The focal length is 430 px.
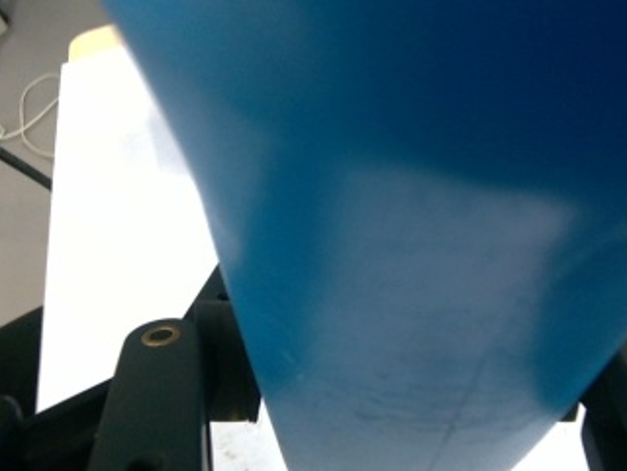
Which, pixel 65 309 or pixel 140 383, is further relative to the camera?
pixel 65 309

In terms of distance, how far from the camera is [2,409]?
63 mm

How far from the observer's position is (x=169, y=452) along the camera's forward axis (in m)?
0.051

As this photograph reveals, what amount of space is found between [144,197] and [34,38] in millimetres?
1901

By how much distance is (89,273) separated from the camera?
0.331 meters

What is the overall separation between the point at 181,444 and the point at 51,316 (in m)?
0.317

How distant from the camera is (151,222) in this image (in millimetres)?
347

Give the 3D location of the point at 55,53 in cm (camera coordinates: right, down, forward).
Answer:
(-100.0, -70.6, 169.8)

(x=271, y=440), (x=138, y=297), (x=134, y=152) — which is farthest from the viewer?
(x=134, y=152)

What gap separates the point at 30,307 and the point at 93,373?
1026 mm

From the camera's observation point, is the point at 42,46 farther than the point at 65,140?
Yes

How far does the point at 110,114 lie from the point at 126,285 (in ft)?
0.651

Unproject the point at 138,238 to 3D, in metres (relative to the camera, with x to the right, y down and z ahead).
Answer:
(-0.137, 0.002, 0.340)

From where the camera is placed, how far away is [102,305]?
1.031 feet

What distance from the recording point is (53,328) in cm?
31.1

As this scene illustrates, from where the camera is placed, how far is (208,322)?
8.1cm

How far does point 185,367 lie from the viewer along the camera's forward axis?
6.6 cm
